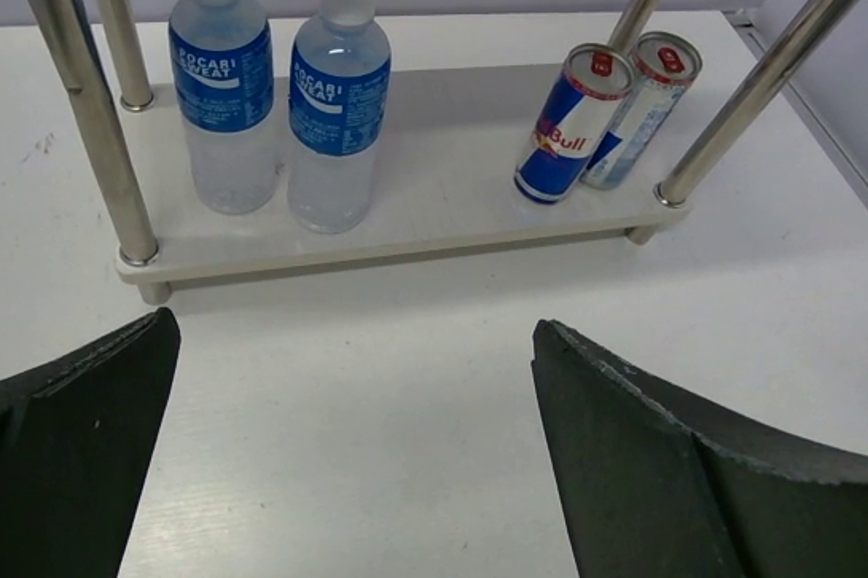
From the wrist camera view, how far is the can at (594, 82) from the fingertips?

35.7 cm

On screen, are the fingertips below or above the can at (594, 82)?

below

